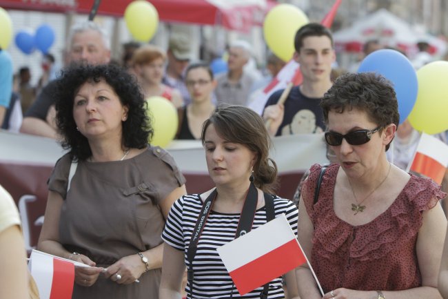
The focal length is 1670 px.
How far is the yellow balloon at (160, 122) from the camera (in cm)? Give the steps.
Endpoints: (159, 96), (164, 148)
True size ≈ 40.5 cm
Size in the image = √((164 - 159)² + (148 - 96)²) = 52 px
Depth = focal length × true size / size in the image = 1670 × 40.5 / 52 = 1300.7 cm
